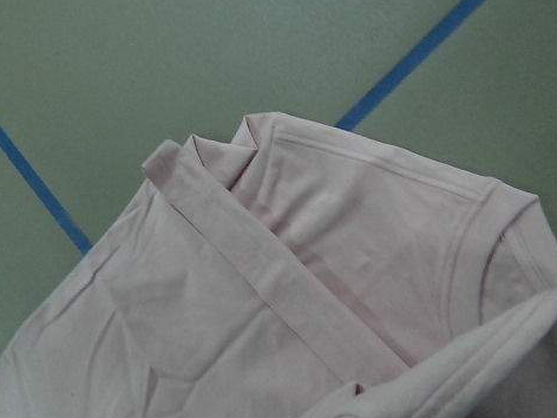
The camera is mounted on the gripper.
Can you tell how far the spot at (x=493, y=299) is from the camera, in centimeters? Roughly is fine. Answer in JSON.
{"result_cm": 29}

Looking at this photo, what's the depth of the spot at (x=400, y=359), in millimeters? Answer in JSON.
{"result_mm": 300}

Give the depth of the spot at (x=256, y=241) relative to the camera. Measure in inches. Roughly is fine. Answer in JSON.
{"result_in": 13}

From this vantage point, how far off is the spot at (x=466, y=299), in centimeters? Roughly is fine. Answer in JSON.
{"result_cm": 30}

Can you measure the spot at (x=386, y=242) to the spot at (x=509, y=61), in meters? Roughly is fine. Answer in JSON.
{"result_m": 0.12}

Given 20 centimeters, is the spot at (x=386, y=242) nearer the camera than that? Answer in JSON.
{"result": false}

